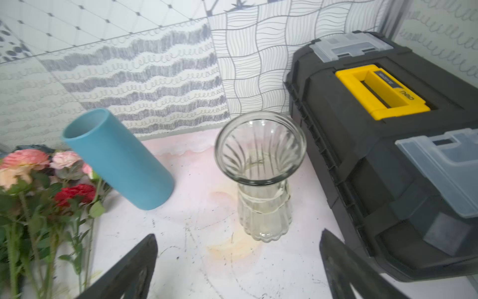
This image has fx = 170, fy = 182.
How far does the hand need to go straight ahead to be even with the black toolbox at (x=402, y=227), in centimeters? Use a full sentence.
Only counting the approach direction, the black toolbox at (x=402, y=227) is forward of the fingertip plane by 5.1 cm.

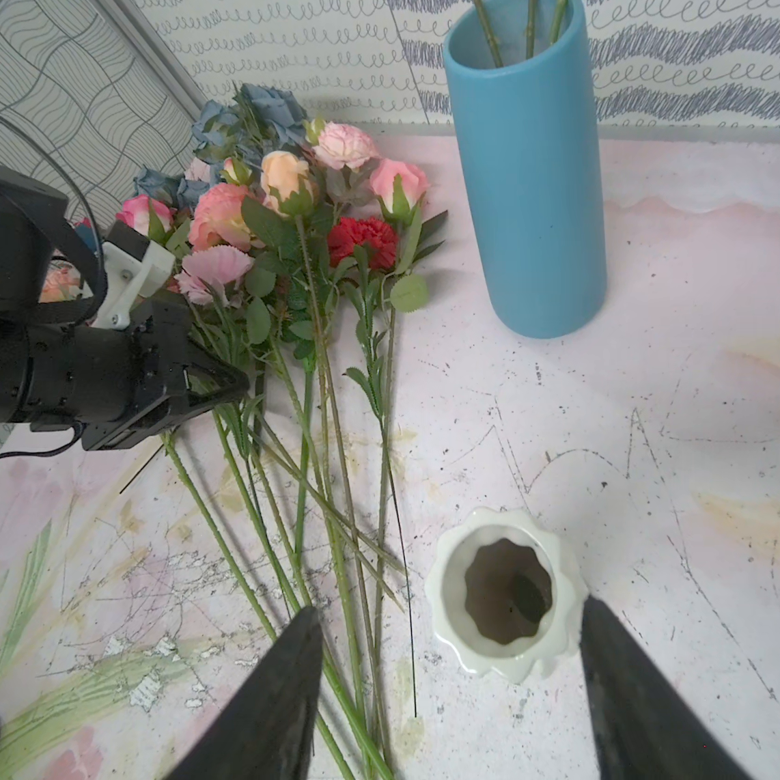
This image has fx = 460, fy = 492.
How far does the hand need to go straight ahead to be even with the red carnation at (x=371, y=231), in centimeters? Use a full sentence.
Only counting the approach direction, the red carnation at (x=371, y=231) is forward of the fingertip plane by 36.4 cm.

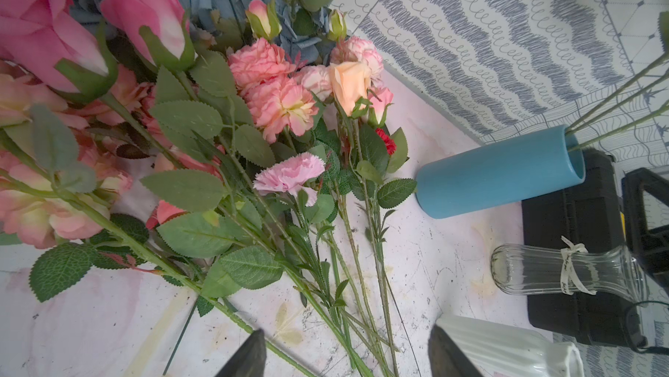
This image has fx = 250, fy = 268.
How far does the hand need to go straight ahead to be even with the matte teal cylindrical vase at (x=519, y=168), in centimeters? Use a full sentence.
Only counting the approach direction, the matte teal cylindrical vase at (x=519, y=168) is forward of the fingertip plane by 24.0 cm.

